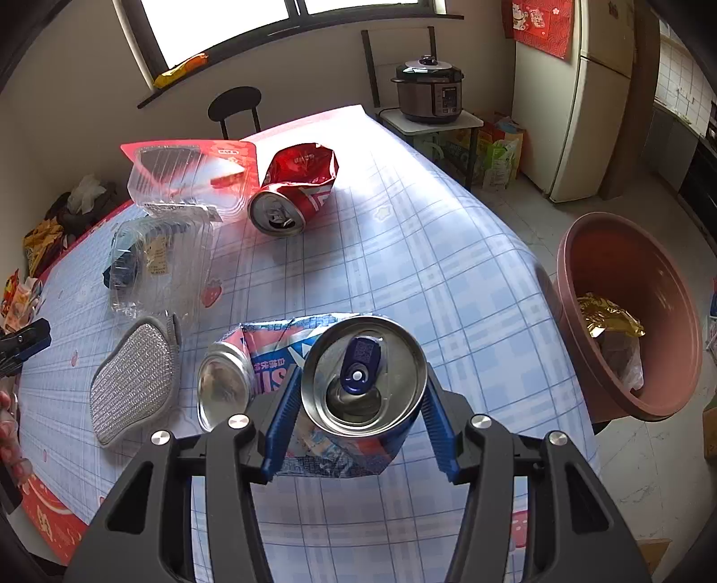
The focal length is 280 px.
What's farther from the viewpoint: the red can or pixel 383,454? the red can
